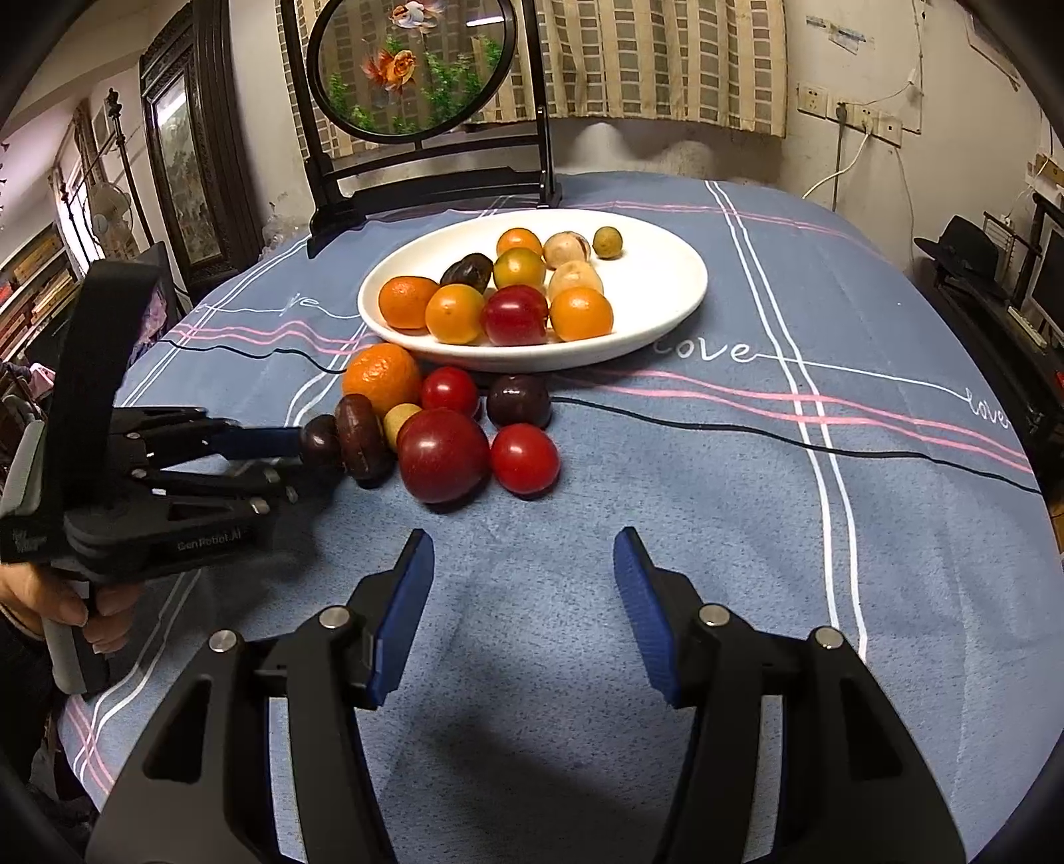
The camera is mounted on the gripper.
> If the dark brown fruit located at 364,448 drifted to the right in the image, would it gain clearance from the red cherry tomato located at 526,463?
no
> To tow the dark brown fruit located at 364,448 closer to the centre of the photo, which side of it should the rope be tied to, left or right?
right
